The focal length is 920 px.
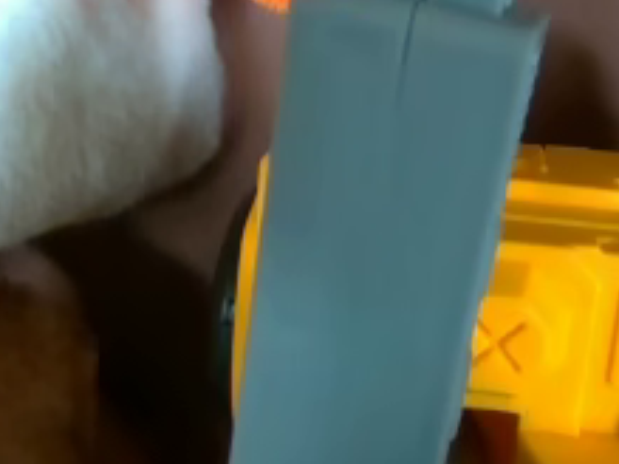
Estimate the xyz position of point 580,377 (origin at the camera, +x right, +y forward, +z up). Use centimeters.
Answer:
(2.3, 7.5, -1.2)

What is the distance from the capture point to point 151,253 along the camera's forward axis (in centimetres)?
17.9

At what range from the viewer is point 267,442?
6.3 cm

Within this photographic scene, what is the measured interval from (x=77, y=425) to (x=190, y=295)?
0.162 ft

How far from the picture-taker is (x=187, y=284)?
0.590 feet

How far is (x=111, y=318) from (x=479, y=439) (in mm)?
115

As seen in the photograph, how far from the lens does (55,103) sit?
0.366ft

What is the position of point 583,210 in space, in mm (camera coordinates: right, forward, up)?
(26, 83, 2)

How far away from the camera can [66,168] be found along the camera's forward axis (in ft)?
0.383

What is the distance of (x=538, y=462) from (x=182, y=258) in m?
0.114

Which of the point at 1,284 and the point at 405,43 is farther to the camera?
the point at 1,284

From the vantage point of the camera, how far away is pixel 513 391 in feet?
0.249

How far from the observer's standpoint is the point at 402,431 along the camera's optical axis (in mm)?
61

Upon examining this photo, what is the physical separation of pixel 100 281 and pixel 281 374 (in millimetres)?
125

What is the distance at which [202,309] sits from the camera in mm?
181

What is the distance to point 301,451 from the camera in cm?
6.2

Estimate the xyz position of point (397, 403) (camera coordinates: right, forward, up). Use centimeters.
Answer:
(0.6, 6.1, -1.1)

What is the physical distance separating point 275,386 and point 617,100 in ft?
0.384
